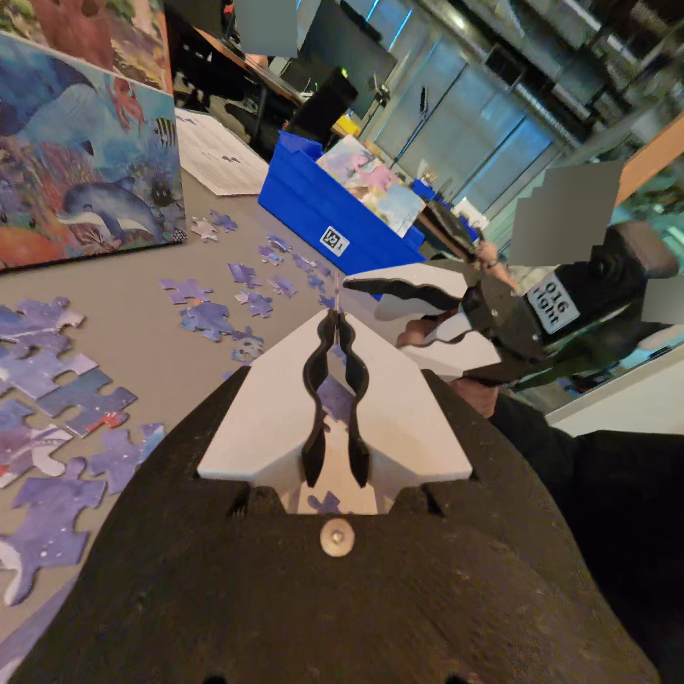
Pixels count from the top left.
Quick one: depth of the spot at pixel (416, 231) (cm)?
I'd say 60.5 cm.
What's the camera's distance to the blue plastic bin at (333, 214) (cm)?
43.3 cm.
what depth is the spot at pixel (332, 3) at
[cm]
About 411.3 cm from the camera.
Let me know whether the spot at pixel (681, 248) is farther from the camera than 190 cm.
yes
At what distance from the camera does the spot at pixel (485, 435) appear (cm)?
That's 7.3 cm.
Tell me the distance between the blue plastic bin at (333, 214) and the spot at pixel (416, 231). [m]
About 0.246 m.
